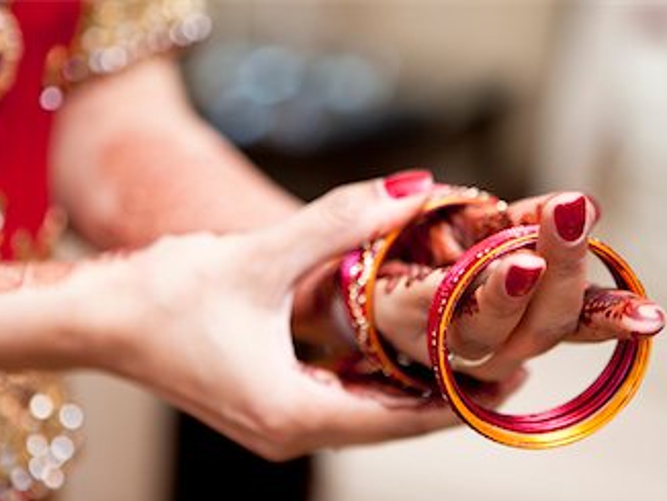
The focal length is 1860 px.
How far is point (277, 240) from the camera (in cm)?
62.4
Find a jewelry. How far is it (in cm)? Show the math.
Location: (559, 416)
Opposite edges: (447, 275), (608, 420)
Apparent size = sqrt((608 - 447)^2 + (420 - 275)^2) = 217 px
True size: about 6.8 cm
Distance = focal length * true size / apparent size = 1860 * 6.8 / 217 = 58.3 cm
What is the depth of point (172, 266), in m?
0.640
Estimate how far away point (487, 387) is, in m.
0.643
